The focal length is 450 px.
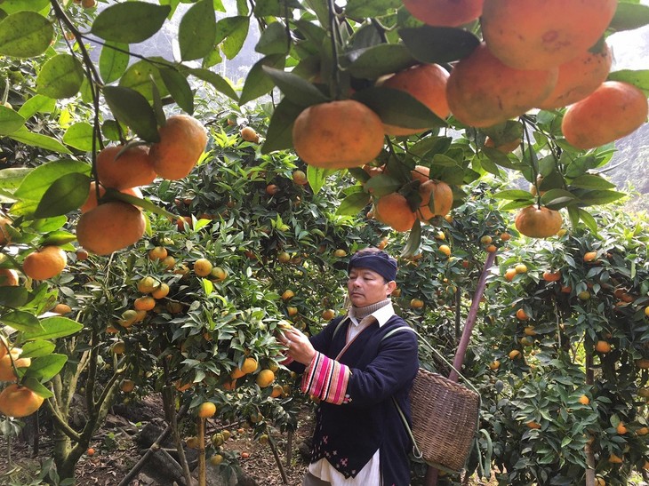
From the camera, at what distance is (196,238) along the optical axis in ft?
5.70

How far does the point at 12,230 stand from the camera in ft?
2.48

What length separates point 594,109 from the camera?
40 cm

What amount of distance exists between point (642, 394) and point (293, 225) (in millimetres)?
1900

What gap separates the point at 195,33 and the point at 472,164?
51 cm

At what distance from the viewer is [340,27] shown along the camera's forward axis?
468 mm

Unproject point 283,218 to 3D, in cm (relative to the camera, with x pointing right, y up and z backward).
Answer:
(-22, 13, -235)

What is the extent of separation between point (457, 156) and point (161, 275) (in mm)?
1153

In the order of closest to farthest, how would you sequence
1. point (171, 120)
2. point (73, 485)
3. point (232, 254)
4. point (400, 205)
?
point (171, 120)
point (400, 205)
point (232, 254)
point (73, 485)

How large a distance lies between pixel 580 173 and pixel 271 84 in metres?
0.47

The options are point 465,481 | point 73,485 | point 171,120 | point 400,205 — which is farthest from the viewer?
point 465,481

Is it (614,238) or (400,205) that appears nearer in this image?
(400,205)

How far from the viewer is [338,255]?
2412 mm

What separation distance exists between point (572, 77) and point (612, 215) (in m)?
2.66

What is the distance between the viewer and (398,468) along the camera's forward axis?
1740 mm

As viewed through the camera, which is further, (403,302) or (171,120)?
(403,302)

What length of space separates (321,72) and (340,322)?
5.72 feet

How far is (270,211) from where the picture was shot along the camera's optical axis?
92.8 inches

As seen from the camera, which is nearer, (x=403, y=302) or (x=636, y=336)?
(x=636, y=336)

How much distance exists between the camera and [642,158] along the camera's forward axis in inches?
458

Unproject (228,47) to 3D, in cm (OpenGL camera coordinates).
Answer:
(-13, 27, -62)

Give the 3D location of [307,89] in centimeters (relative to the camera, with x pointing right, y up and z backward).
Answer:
(-1, 12, -35)

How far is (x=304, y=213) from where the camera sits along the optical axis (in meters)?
2.35
